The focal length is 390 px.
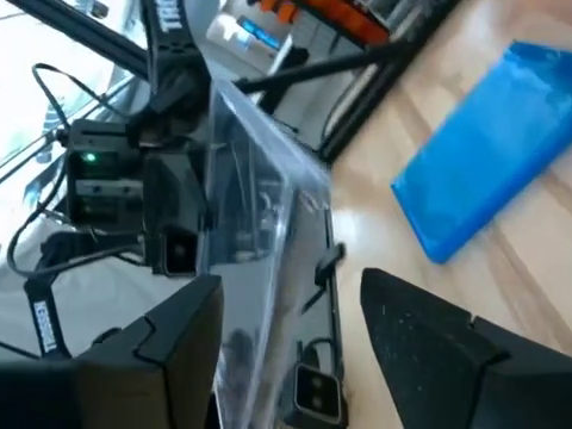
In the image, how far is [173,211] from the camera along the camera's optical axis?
25.7cm

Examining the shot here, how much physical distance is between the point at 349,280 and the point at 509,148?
208 millimetres

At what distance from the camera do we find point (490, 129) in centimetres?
33.7

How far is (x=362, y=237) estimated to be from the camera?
461 millimetres

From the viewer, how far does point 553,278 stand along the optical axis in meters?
0.236

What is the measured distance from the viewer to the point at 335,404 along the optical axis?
330mm

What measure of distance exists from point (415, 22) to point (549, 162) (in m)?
0.394

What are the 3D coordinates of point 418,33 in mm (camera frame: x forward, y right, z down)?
(563, 187, -255)

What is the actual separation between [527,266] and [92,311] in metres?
2.433

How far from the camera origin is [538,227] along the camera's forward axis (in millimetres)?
261

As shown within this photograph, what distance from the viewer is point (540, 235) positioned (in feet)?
0.842

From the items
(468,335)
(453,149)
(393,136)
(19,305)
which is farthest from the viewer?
(19,305)

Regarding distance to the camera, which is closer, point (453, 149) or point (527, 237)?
point (527, 237)

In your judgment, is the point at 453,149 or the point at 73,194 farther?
the point at 453,149

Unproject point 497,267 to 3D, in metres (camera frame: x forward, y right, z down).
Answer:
(0.274, 0.143, 0.036)

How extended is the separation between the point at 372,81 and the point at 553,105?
375mm

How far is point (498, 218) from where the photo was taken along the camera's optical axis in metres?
0.293
